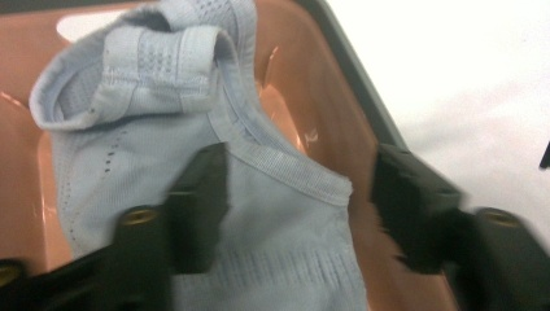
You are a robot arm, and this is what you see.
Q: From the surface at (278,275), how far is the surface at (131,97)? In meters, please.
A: 0.102m.
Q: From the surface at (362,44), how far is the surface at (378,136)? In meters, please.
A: 0.169m.
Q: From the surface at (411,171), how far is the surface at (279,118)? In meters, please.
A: 0.149m.
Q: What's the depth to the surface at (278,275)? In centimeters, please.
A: 12.6cm.
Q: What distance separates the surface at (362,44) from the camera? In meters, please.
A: 0.269m.
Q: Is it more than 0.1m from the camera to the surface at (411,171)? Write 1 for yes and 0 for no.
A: 0
